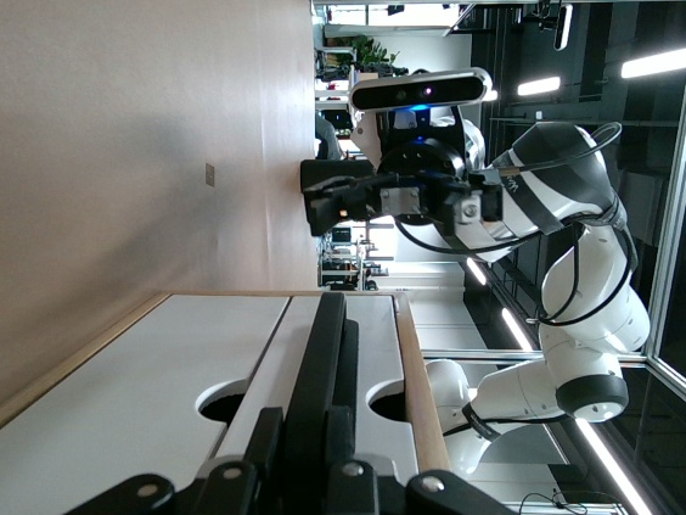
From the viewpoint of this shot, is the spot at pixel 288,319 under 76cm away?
Yes.
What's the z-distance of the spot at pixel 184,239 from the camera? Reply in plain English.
Somewhere near 45.0cm.
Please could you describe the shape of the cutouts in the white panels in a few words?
Rounded, like partial ovals.
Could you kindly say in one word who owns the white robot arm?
Unknown; the photo can't show who owns it.
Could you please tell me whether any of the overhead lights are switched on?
Yes, several of the overhead lights are on.
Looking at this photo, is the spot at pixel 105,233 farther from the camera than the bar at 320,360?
Yes.
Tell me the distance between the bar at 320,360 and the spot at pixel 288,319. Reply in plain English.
It's about 13.8cm.
